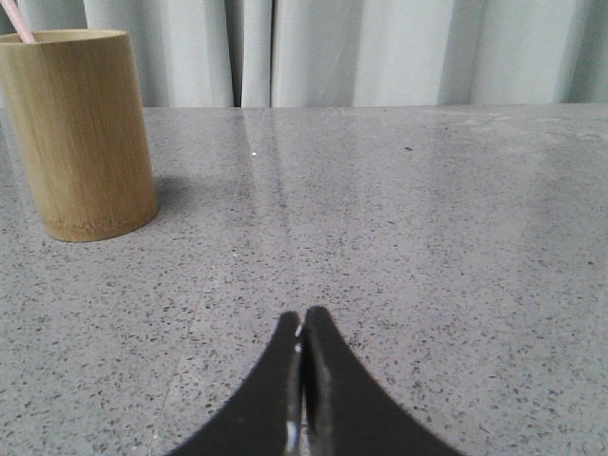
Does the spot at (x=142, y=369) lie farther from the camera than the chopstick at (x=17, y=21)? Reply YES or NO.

NO.

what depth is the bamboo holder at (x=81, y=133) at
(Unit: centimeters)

28.6

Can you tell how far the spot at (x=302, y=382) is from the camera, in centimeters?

8.6

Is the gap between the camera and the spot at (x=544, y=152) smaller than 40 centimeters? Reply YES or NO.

NO.

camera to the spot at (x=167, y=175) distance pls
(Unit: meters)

0.431

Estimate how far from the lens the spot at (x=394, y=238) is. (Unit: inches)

12.7

